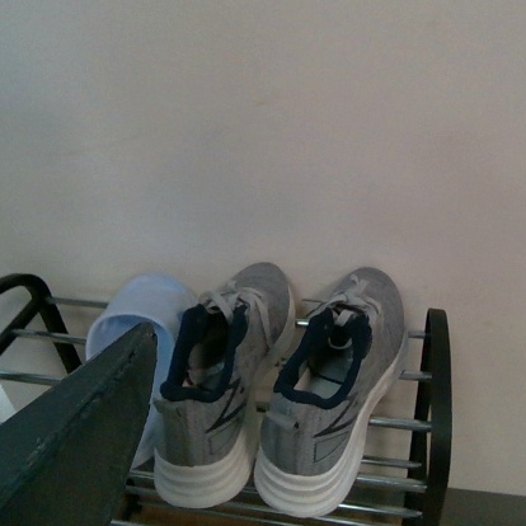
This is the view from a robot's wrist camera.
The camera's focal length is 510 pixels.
To point right at the grey sneaker seen at (304, 449), I need to shift 25 mm left and 270 mm down.
The estimated depth of the grey sneaker seen at (304, 449) from the camera is 385 mm.
